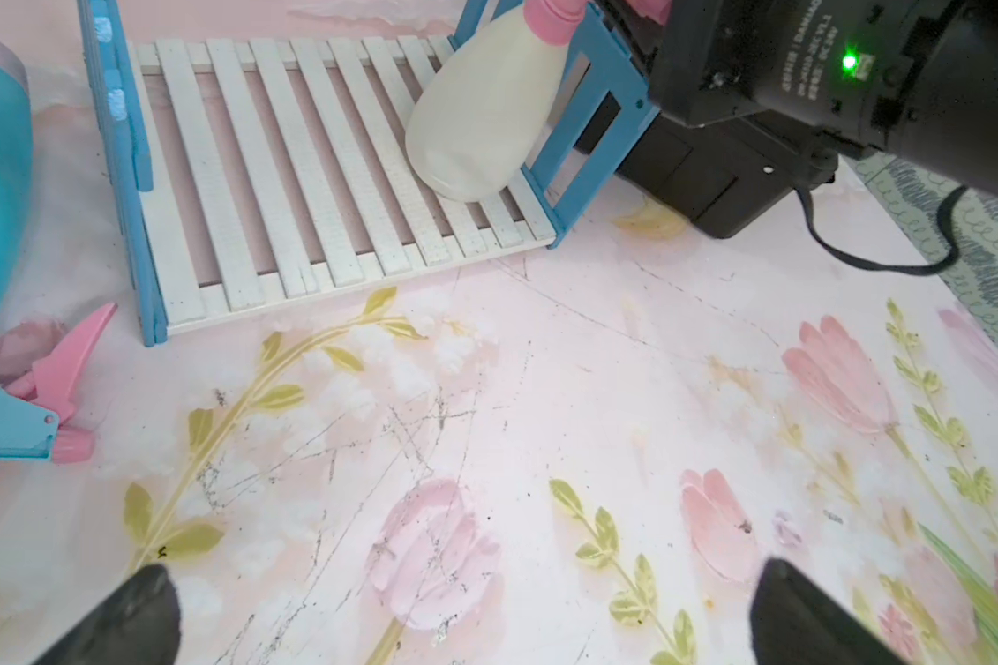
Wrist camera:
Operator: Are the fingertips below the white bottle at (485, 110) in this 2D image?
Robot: yes
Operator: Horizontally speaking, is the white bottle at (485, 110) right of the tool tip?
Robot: yes
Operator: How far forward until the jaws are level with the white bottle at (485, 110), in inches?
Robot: 12.2
